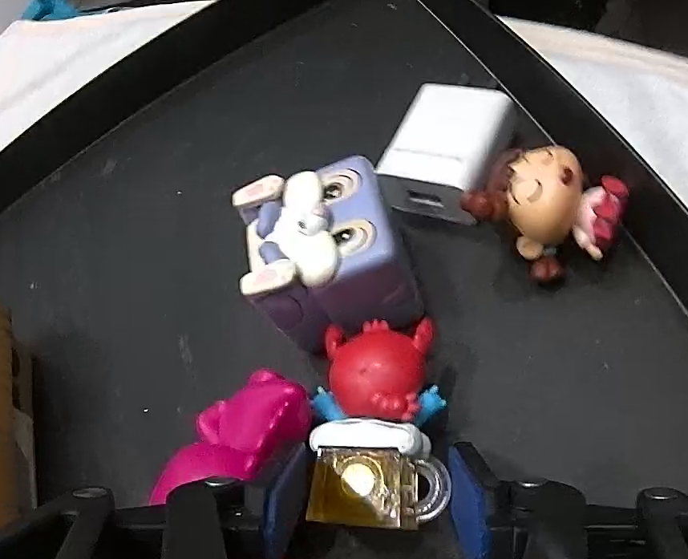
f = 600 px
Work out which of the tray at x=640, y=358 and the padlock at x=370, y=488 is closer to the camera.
padlock
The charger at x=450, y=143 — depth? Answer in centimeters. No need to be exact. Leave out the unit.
20
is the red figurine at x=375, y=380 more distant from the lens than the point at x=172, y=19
no
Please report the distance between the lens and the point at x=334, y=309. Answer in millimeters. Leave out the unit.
178
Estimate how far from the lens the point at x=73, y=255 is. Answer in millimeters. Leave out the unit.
285
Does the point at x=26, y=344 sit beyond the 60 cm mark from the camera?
no
